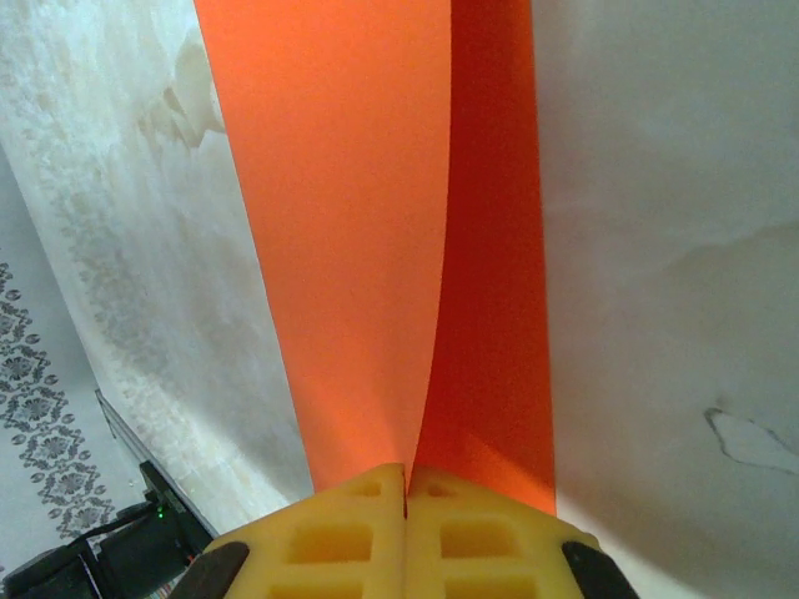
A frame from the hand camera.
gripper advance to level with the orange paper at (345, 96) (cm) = 3.8
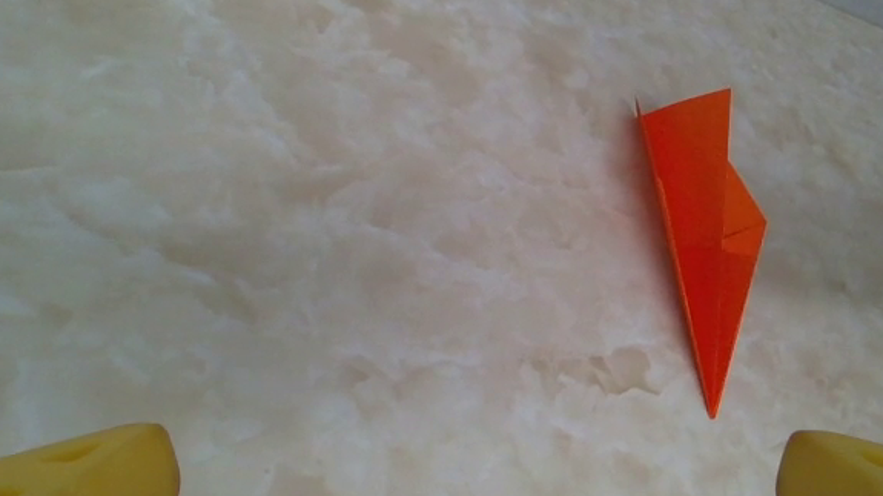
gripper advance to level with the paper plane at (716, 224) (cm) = 26.2
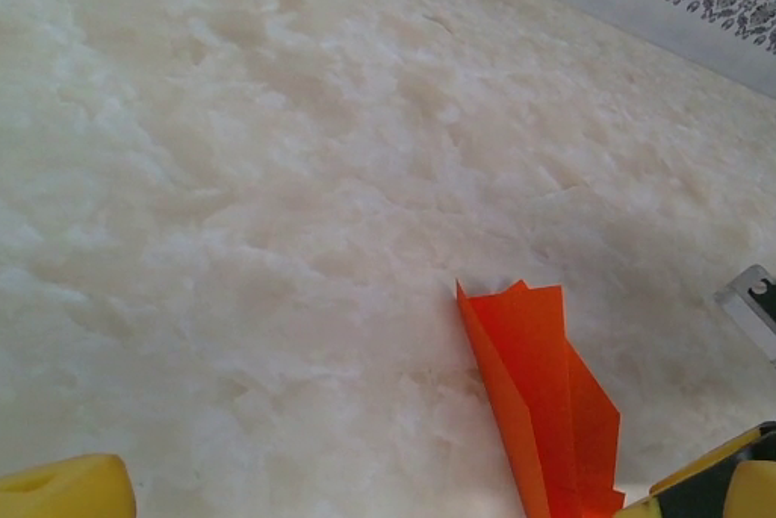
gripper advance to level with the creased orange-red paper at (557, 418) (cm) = 17.2
